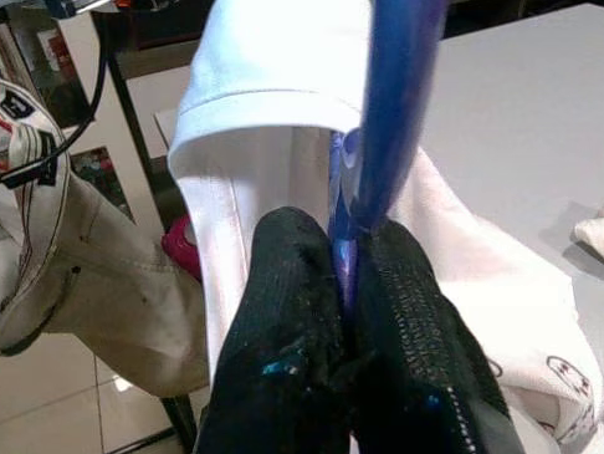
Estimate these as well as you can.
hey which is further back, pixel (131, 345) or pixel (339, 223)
pixel (131, 345)
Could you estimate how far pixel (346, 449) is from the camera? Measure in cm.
6.7
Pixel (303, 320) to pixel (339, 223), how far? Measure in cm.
2.2
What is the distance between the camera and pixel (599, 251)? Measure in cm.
35.3
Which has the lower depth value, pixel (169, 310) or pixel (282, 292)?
pixel (282, 292)
